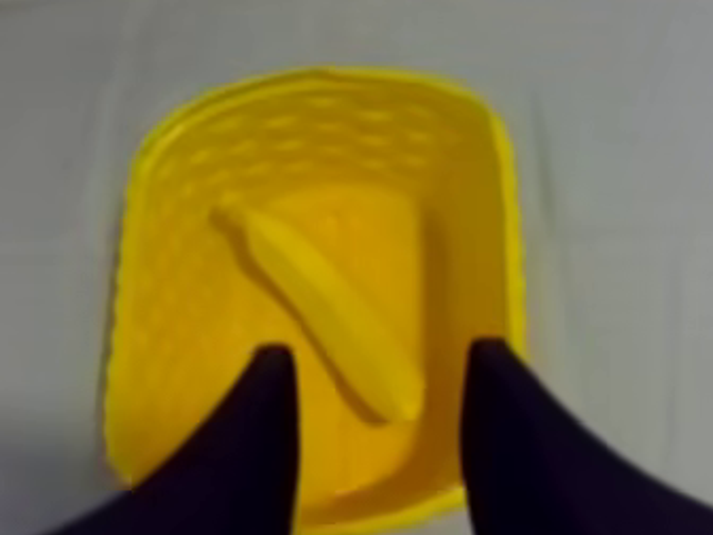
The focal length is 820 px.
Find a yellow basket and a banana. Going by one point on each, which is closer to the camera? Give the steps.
Yellow basket: pixel (134, 300), depth ≈ 39.0 cm
Banana: pixel (325, 304), depth ≈ 46.6 cm
Depths: 39.0 < 46.6
Closer to the camera: yellow basket
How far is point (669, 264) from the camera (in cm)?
47.8
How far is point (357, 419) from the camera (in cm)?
45.2
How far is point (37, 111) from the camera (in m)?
0.565
